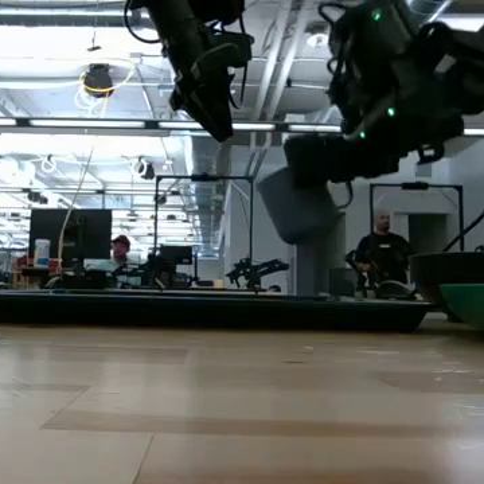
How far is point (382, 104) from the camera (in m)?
0.41
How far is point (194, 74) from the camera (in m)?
0.53
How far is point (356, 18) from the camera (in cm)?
40.7
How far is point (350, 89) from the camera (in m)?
0.49
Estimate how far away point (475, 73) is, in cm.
38.8
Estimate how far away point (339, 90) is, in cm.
47.7
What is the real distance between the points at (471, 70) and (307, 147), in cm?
16.6
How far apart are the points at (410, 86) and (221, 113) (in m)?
0.25
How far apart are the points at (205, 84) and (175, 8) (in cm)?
10.5
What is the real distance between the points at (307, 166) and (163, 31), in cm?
26.8
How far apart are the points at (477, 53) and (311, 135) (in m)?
0.17
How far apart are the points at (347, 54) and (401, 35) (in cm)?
5.0
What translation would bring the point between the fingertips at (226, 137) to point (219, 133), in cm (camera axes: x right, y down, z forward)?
-0.9, -0.9, 1.3
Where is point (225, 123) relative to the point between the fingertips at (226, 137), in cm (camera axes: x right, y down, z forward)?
-0.3, -1.4, -2.6
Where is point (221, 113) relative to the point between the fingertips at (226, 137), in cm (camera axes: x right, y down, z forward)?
-0.9, -2.4, -3.2
